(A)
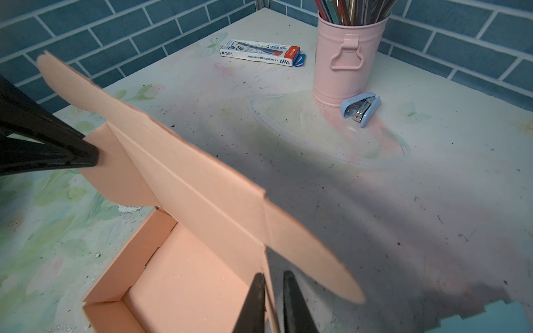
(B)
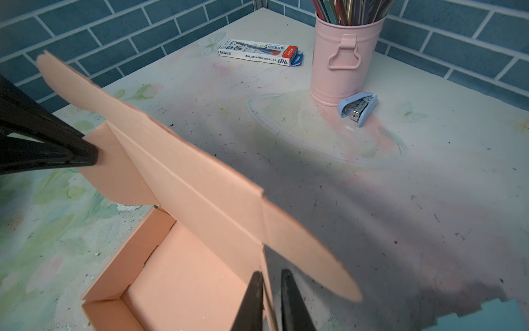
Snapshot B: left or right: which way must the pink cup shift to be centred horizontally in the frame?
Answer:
left
